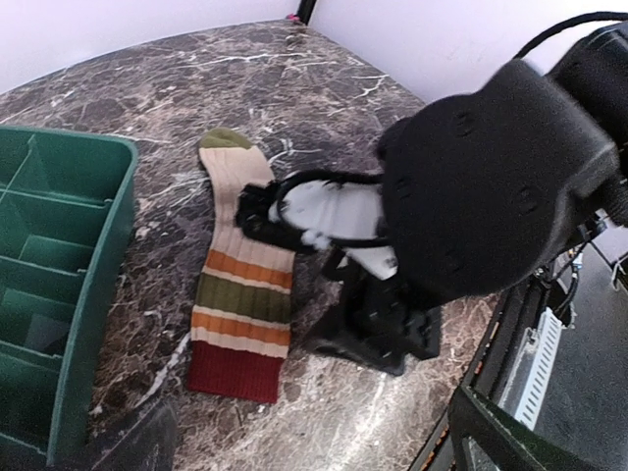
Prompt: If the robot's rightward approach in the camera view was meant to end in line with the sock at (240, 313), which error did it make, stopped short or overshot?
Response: Overshot.

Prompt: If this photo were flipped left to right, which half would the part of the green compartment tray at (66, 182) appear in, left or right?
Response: Right.

